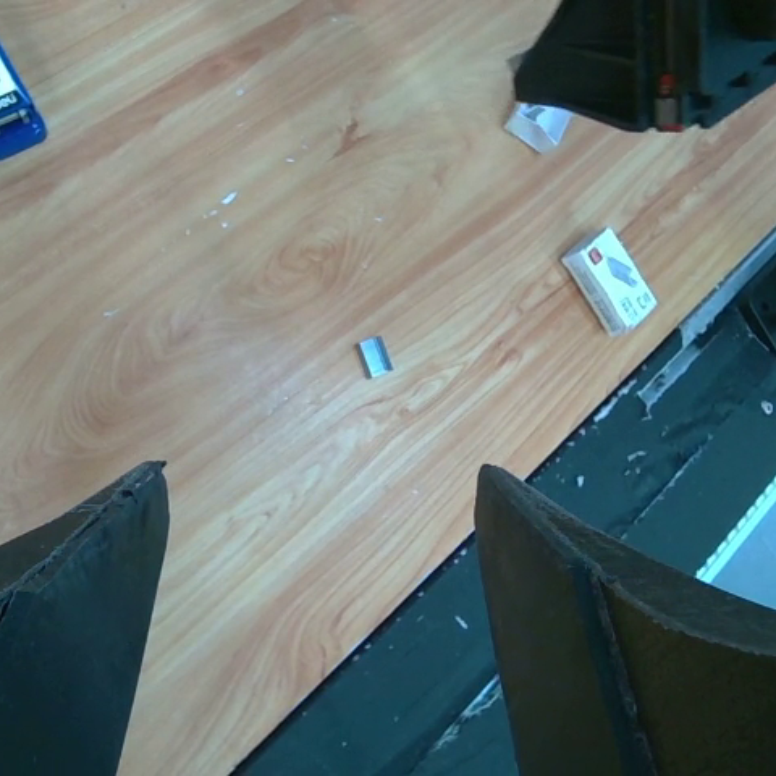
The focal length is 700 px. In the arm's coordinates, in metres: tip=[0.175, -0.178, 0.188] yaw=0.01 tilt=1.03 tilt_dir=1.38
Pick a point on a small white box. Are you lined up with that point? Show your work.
Small white box: pixel (602, 265)
Going straight down, the gripper lands at: (194, 470)
Error right in the picture: about 0.219 m
Error up in the picture: about 0.117 m
Picture right, in the arm's axes = (cos(yaw), sin(yaw)) = (cos(0.01), sin(0.01)) = (1.000, 0.010)
Picture up, in the arm's axes = (-sin(yaw), cos(yaw)) = (-0.010, 1.000)
Move = error right * picture right + error up * picture up = 0.219 * (1.000, 0.010) + 0.117 * (-0.010, 1.000) = (0.218, 0.119) m
Target = tip + move = (0.175, -0.178) + (0.218, 0.119) = (0.393, -0.059) m
Distance to move = sqrt(0.218^2 + 0.119^2) = 0.248 m
Lined up (within 0.02 m)? 0.248 >= 0.02, so no
